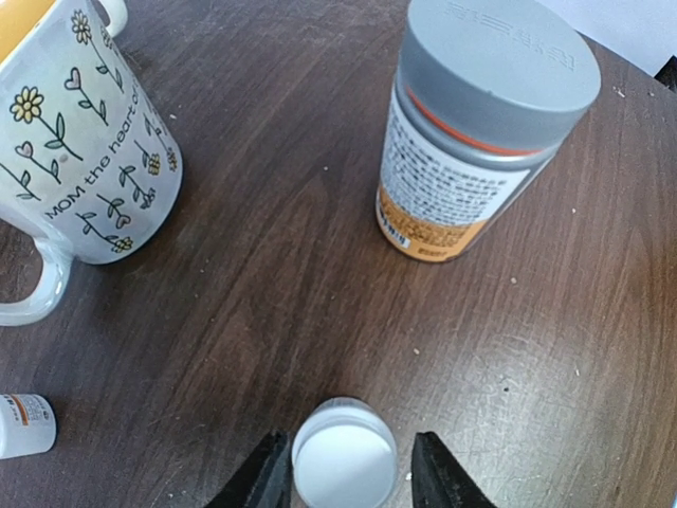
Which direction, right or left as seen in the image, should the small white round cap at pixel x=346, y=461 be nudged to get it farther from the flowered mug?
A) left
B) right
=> B
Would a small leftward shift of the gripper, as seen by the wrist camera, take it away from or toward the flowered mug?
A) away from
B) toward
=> B
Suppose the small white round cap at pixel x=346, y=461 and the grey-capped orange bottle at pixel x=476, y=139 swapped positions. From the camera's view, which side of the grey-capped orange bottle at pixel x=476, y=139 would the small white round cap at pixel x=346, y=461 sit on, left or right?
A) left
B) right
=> B
